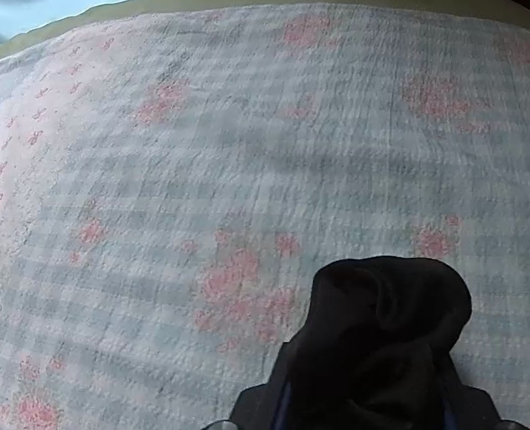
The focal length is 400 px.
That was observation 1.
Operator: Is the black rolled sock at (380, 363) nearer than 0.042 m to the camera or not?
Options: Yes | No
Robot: No
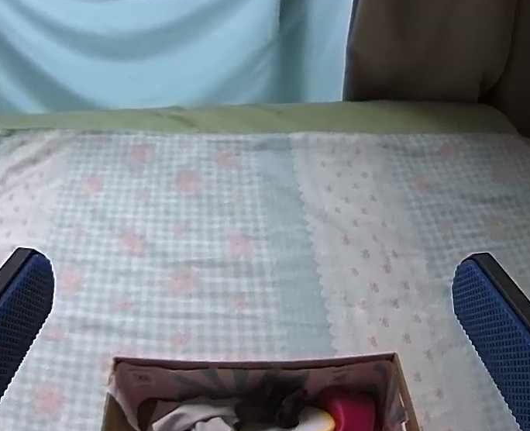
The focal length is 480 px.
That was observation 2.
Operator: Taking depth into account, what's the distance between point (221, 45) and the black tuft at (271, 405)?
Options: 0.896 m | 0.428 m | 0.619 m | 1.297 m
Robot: 0.896 m
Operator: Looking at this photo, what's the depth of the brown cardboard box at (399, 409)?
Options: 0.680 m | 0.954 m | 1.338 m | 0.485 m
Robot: 0.485 m
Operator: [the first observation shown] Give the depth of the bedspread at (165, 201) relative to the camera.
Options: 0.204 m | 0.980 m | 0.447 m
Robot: 0.204 m
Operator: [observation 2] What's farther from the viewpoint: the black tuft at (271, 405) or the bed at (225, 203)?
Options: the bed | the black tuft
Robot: the bed
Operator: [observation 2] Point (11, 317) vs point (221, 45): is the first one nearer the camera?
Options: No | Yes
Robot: Yes
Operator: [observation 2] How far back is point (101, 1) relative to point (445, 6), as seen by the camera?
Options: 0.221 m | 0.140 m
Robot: 0.140 m
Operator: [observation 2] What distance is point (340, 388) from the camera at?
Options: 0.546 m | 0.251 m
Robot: 0.546 m
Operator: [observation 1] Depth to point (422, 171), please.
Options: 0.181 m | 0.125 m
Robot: 0.181 m
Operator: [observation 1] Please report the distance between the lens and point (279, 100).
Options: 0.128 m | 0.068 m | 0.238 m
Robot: 0.238 m
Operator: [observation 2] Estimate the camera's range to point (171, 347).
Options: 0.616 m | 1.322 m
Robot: 0.616 m
